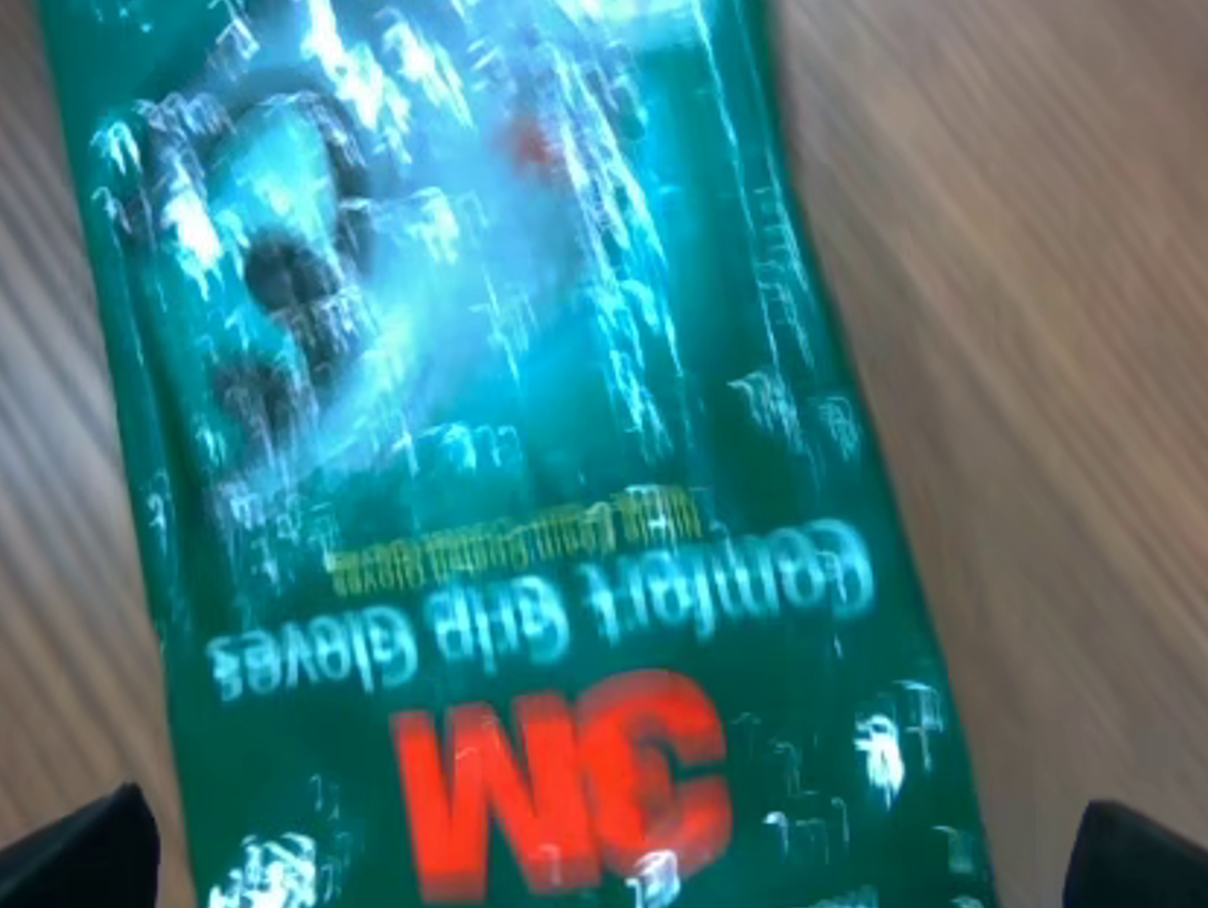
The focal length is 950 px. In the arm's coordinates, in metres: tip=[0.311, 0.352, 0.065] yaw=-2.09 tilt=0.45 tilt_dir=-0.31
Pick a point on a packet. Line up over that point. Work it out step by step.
Packet: at (573, 745)
Where the gripper would land: (652, 713)
Gap right in the image: about -0.013 m
Gap up in the image: about -0.005 m
Image right, in the arm's axes = (cos(yaw), sin(yaw)) = (cos(-2.09), sin(-2.09)) = (-0.496, -0.868)
Image up, in the arm's axes = (-sin(yaw), cos(yaw)) = (0.868, -0.496)
Move = gap right * image right + gap up * image up = -0.013 * (-0.496, -0.868) + (-0.005) * (0.868, -0.496) = (0.002, 0.014) m
New position = tip + move = (0.311, 0.352) + (0.002, 0.014) = (0.313, 0.366) m
Length of the move = sqrt(0.002^2 + 0.014^2) = 0.014 m
Lined up before the move (within 0.02 m)? 0.014 < 0.02, so yes
